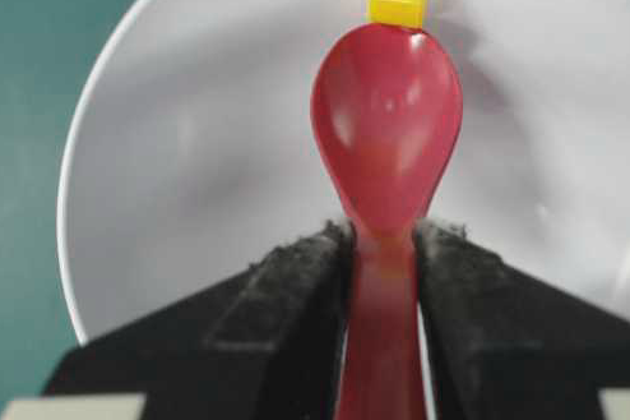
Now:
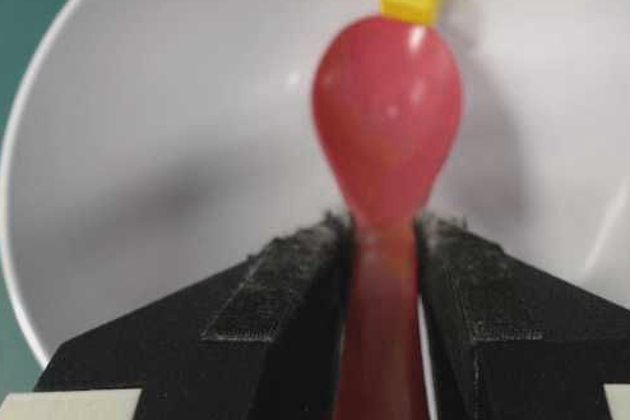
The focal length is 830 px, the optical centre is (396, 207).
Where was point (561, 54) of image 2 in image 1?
[603, 87]
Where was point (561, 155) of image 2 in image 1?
[592, 183]
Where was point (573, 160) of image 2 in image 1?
[603, 191]
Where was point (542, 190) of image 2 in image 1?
[570, 213]
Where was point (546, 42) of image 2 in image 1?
[589, 71]
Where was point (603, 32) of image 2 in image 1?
out of view
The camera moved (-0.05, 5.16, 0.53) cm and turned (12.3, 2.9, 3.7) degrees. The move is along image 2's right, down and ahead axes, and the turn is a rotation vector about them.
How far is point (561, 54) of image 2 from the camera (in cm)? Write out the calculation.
Match in image 1: (603, 87)
Lens distortion: small
Without the rotation = (603, 87) rotated by (-12.3, -2.9, -3.7) degrees = (555, 255)
Shift in y = 255 - 54 = 201 px
Pixels from centre = 255 - 207 = 48 px
Depth = (focal length * move down - pixels from centre * move ahead) / shift = (830 * 5.16 - 48 * 0.53) / 201 = (4282.8 - 25.44) / 201 = 4257.36 / 201 = 21.2 cm
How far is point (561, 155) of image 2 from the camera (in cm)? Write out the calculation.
Match in image 1: (592, 183)
Lens distortion: small
Without the rotation = (592, 183) rotated by (-12.3, -2.9, -3.7) degrees = (554, 351)
Shift in y = 351 - 155 = 196 px
Pixels from centre = 351 - 207 = 144 px
Depth = (focal length * move down - pixels from centre * move ahead) / shift = (830 * 5.16 - 144 * 0.53) / 196 = (4282.8 - 76.32) / 196 = 4206.48 / 196 = 21.5 cm
